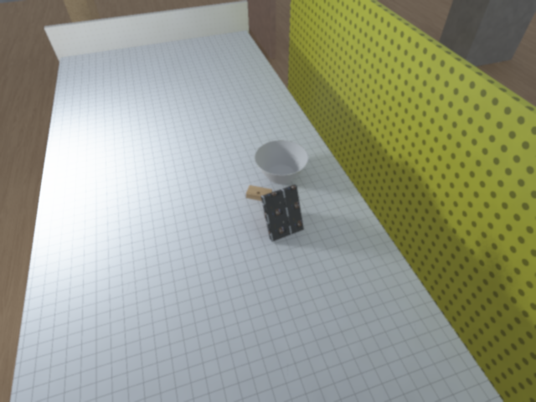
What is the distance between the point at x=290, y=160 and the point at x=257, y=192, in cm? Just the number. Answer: 16
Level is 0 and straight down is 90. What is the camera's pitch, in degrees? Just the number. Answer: 47
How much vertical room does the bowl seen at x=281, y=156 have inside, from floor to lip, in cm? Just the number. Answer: 7
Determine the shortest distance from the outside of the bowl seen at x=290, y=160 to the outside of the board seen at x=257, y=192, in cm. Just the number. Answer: 3
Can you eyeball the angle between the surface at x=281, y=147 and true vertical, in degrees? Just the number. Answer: 26
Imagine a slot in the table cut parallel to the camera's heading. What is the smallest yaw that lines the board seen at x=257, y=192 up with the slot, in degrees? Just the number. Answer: 74
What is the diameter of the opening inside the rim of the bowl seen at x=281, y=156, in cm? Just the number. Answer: 15
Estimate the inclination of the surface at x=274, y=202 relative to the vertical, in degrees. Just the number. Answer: 24
